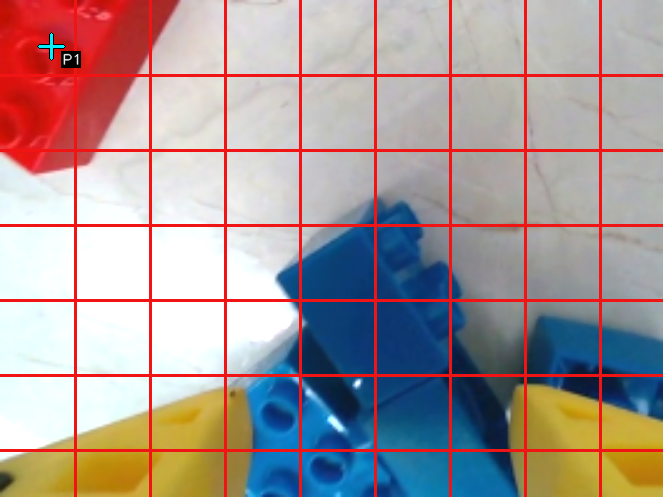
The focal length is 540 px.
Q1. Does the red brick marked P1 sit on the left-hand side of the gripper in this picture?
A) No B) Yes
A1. B

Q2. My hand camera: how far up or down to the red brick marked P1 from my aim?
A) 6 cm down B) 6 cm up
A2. B

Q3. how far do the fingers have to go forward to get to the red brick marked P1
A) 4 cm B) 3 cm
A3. A

